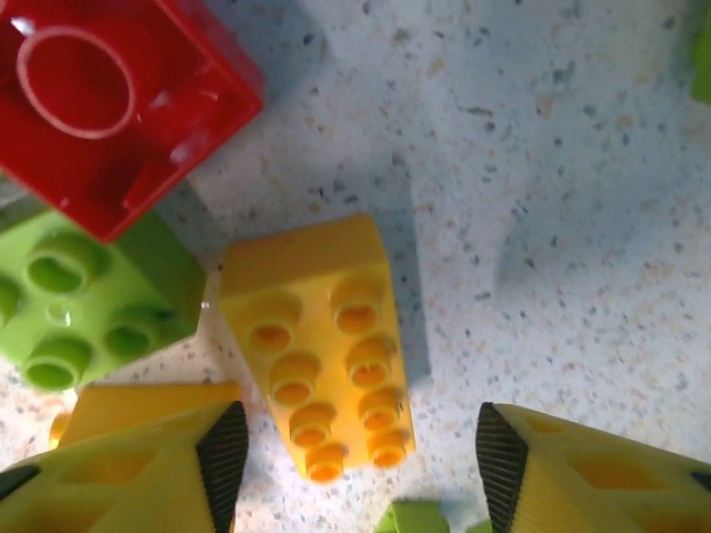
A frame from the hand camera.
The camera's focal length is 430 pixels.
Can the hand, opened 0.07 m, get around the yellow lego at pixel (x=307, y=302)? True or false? true
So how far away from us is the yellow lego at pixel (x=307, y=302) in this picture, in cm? 8.0 cm
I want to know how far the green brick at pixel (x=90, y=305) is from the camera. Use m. 0.072 m
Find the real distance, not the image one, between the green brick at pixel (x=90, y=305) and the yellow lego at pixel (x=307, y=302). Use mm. 37 mm
